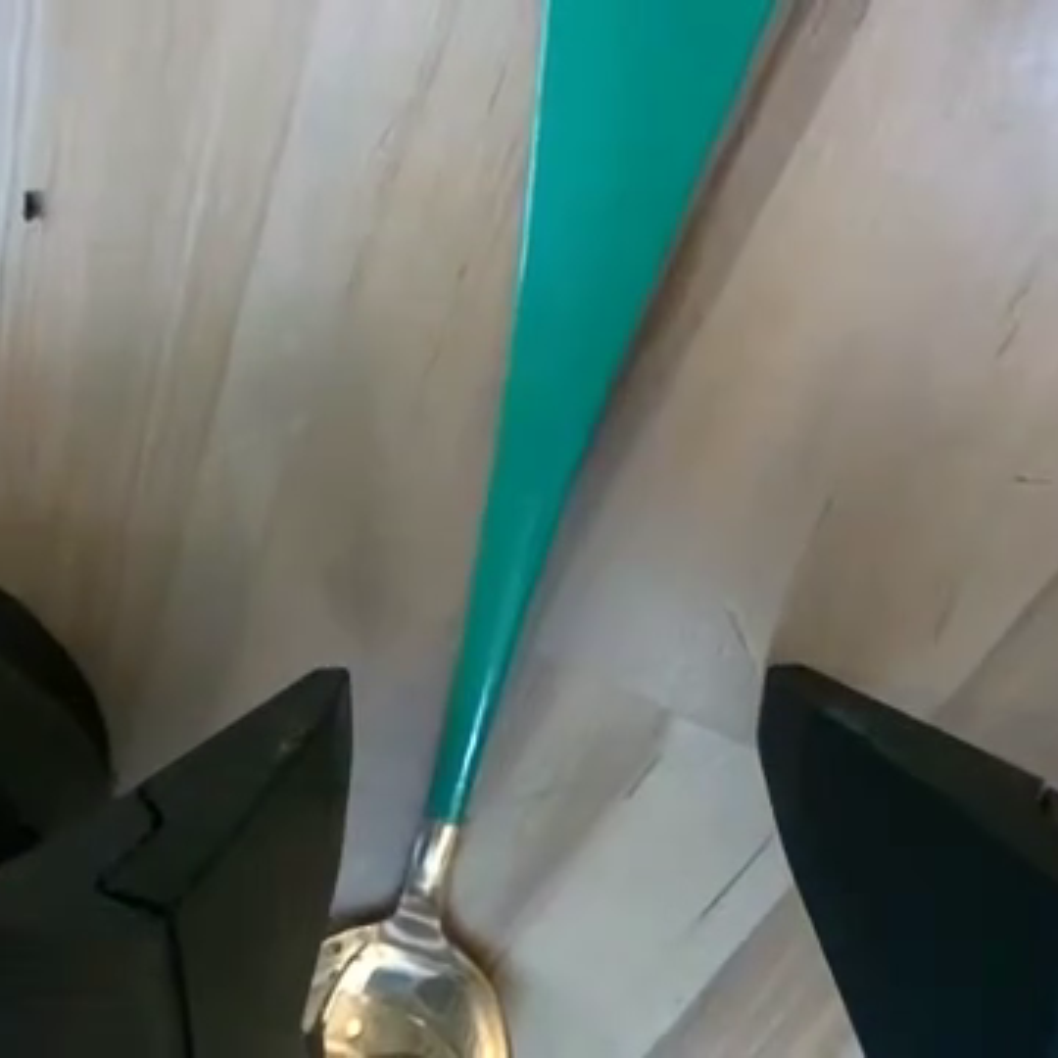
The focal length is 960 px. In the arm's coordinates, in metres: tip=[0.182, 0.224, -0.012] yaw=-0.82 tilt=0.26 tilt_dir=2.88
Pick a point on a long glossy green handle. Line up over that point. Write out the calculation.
Long glossy green handle: at (645, 57)
Where the gripper would land: (563, 694)
Error right in the image ≈ 0.005 m
Error up in the image ≈ 0.067 m
Image right, in the arm's axes = (cos(yaw), sin(yaw)) = (cos(-0.82), sin(-0.82)) = (0.682, -0.731)
Image up, in the arm's axes = (-sin(yaw), cos(yaw)) = (0.731, 0.682)
Move = error right × image right + error up × image up = 0.005 × (0.682, -0.731) + 0.067 × (0.731, 0.682) = (0.052, 0.042) m
Goal = tip + move = (0.182, 0.224) + (0.052, 0.042) = (0.234, 0.266) m
Distance to move = √(0.052² + 0.042²) = 0.067 m
Lined up before moving (within 0.02 m)? 0.067 ≥ 0.02, so no
